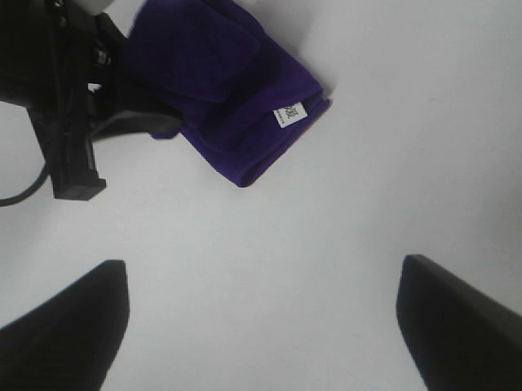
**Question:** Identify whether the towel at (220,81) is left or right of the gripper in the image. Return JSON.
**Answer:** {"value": "left"}

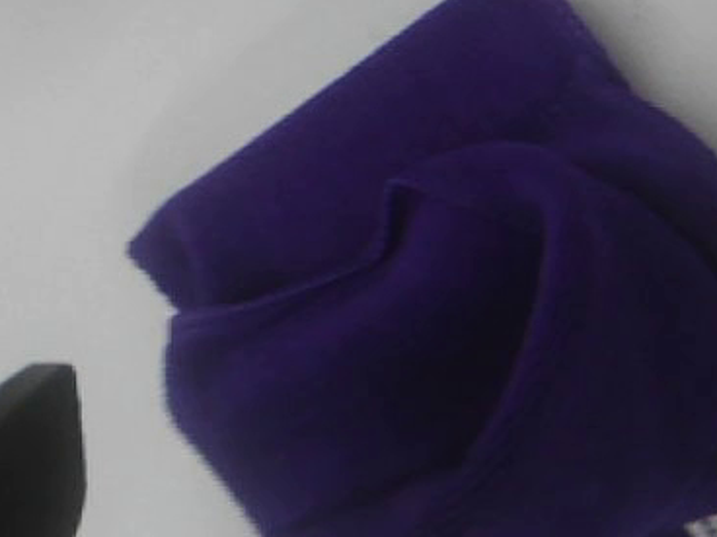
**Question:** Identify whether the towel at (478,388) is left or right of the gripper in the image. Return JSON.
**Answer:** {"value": "right"}

